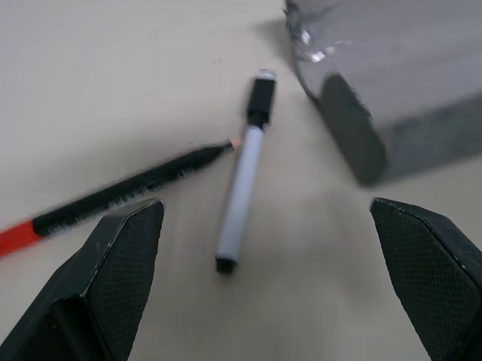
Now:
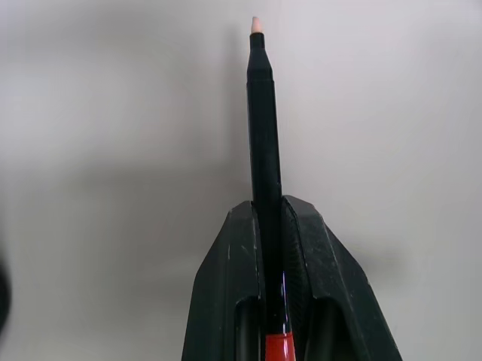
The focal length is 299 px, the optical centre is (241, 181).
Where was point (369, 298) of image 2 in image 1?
on the gripper
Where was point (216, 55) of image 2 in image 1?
[116, 135]
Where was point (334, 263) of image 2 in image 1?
on the gripper
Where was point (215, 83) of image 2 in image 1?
[112, 154]
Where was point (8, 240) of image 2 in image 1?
out of view
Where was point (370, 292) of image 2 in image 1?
on the gripper
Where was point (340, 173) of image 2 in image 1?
[198, 208]
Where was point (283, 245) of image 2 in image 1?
on the gripper
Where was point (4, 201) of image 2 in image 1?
out of view
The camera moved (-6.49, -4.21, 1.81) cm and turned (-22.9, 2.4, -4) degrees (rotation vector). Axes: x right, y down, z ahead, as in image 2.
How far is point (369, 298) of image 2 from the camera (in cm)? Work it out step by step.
Same point in image 1: it moves with the camera, so can't triangulate
Depth by eye: about 6.0 cm
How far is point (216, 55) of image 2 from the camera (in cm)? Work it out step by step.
Same point in image 1: (116, 135)
Lens distortion: small
Corrected for the turn = (116, 135) rotated by (22.9, -2.4, 4) degrees = (87, -18)
Shift in x = 87 - 216 = -129 px
Pixels from centre = 87 - 241 = -154 px
Depth = (focal length * move right - pixels from centre * move ahead) / shift = (299 * (-6.49) - (-154) * 1.81) / (-129) = (-1940.51 - (-278.74)) / (-129) = -1661.77 / (-129) = 12.9 cm
